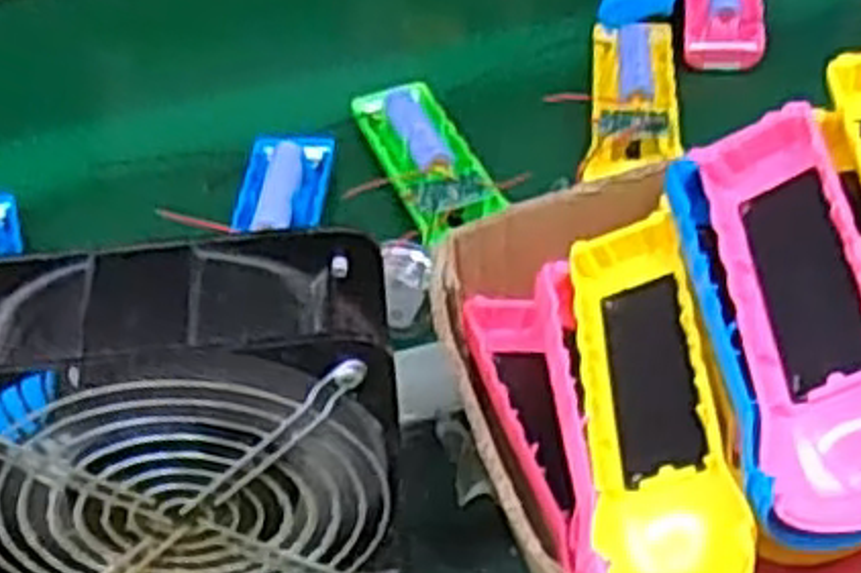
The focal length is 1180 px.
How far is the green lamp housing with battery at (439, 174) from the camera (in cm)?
59.5
